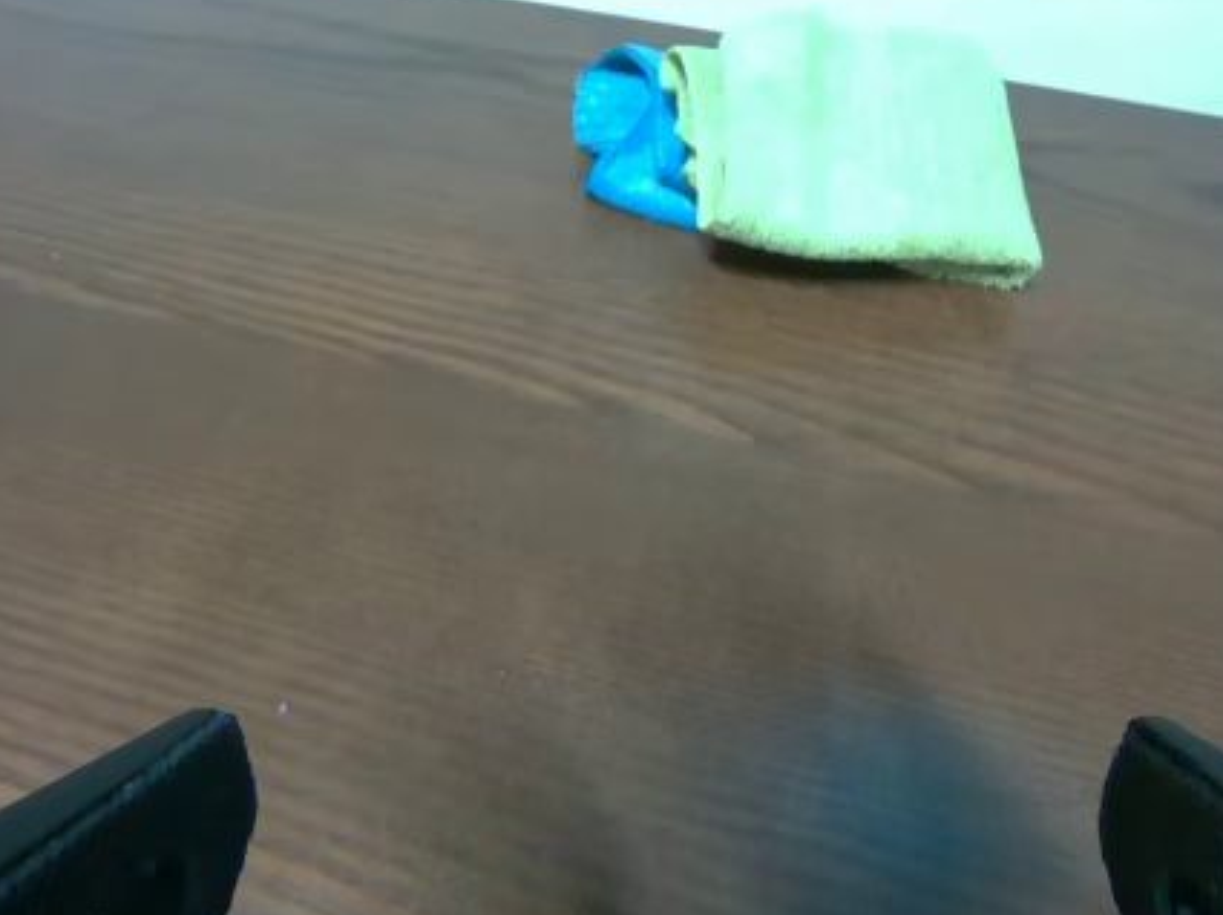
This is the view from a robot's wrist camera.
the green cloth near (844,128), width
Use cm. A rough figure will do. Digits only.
14
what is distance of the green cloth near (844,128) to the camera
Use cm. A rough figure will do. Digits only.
38
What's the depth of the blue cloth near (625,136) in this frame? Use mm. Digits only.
424
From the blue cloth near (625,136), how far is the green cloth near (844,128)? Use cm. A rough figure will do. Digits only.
10
